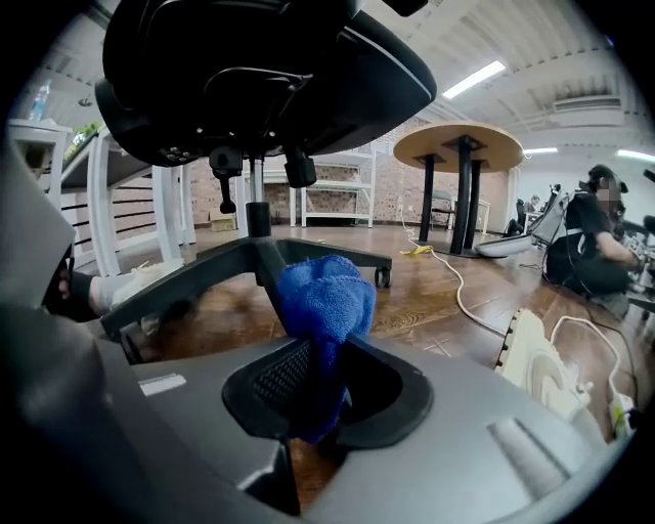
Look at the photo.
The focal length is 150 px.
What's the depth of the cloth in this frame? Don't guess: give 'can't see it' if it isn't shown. Approx. 10.8 cm
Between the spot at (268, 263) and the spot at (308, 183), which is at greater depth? The spot at (308, 183)
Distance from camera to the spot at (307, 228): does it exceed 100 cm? Yes
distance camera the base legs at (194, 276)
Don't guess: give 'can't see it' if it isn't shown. Approx. 21.7 cm
